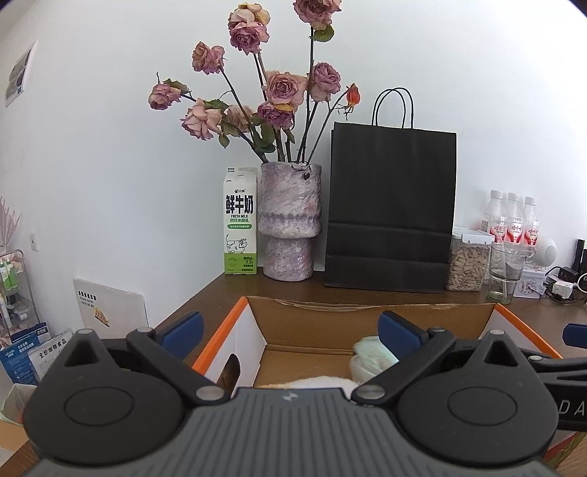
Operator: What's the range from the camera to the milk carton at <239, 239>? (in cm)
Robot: About 59.8 cm.
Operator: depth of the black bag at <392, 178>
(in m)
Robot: About 0.505 m from the camera.
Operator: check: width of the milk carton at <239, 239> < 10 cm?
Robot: Yes
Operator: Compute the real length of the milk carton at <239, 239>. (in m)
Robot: Probably 0.239 m.
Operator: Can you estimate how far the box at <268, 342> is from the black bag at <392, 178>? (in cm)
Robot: They're about 38.4 cm apart.
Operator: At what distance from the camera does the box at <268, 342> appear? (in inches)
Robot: 13.0 in.
